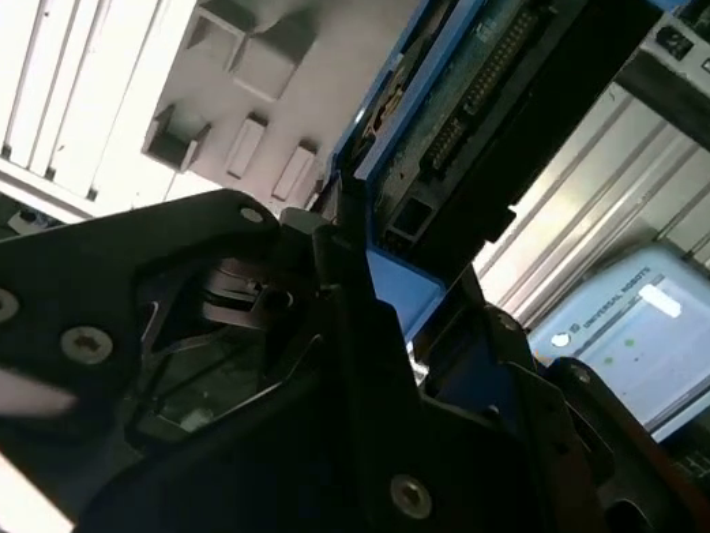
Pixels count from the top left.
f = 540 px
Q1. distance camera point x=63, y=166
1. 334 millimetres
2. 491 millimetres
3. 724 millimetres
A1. 2

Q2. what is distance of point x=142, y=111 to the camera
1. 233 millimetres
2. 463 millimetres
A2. 2

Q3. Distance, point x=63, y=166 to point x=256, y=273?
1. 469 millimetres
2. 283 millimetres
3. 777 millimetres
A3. 1

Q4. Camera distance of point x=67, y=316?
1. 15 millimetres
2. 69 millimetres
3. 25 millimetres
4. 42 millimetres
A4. 2

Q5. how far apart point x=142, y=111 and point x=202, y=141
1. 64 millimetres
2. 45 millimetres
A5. 1

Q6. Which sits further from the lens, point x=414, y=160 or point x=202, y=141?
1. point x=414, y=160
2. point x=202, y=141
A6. 2

